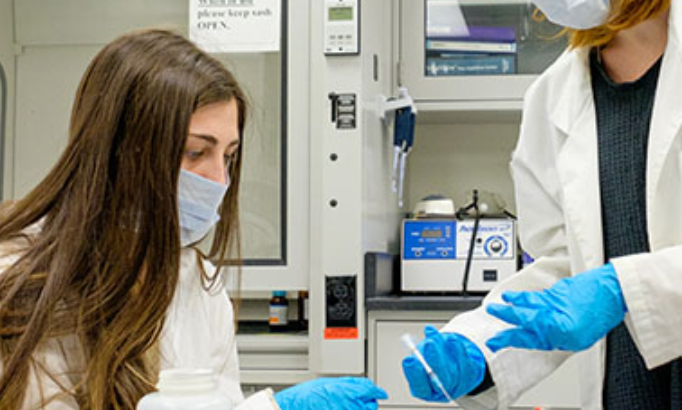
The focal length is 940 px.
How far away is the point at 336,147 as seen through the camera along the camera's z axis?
215 cm

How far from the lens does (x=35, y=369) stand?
925 millimetres

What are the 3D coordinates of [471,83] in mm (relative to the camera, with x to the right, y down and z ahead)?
(352, -326, 2493)

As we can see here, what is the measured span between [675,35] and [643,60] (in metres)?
0.10

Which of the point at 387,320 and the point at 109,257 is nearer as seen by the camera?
the point at 109,257

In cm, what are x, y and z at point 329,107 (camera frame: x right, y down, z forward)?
(-3, -22, 216)

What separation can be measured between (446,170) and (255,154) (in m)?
0.73

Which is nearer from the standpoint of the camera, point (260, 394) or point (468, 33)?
point (260, 394)

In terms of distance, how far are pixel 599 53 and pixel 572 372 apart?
3.48 ft

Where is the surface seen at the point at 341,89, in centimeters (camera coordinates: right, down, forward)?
(0, -27, 216)

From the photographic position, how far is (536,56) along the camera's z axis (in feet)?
8.40

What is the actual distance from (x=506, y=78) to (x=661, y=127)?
55.7 inches

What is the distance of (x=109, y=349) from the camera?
97 cm

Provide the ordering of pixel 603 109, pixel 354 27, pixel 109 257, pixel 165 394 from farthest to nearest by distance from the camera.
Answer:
pixel 354 27 > pixel 603 109 > pixel 109 257 > pixel 165 394

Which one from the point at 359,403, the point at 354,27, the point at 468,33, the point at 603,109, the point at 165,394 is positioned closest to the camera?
the point at 165,394

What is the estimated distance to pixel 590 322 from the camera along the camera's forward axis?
95 cm

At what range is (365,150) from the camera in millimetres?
2162

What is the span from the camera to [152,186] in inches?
41.5

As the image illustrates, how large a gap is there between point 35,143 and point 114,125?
157 centimetres

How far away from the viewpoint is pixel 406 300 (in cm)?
215

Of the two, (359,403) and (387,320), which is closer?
(359,403)

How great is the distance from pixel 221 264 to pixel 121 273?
0.31 metres

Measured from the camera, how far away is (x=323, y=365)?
2.15 metres
